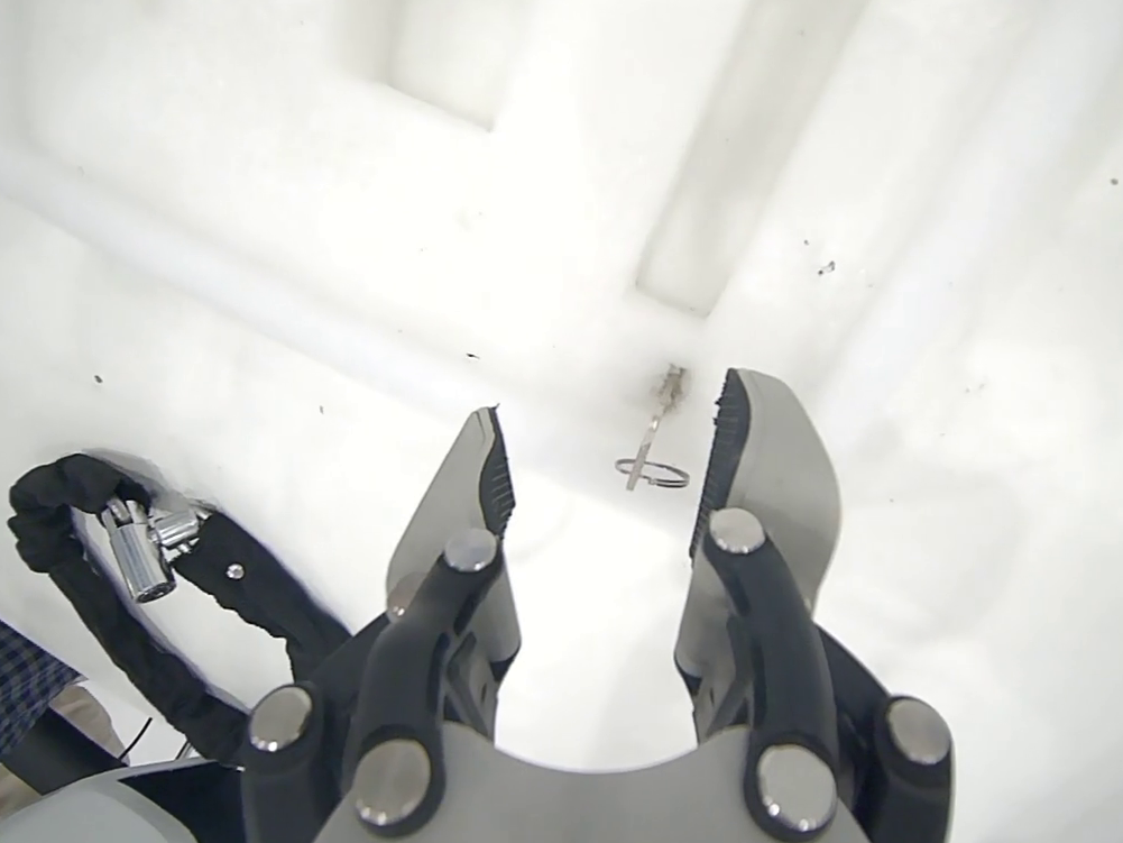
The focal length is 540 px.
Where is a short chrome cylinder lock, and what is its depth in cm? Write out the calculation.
Position in the image: (143, 540)
Endpoints: (144, 601), (153, 514)
Size in pixels = √((153 - 144)² + (601 - 514)²) = 87 px
True size ≈ 4.1 cm
Distance from the camera = focal length × true size / size in pixels = 540 × 4.1 / 87 = 25.4 cm
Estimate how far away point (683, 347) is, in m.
0.14
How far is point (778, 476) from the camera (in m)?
0.10
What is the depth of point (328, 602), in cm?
27.5
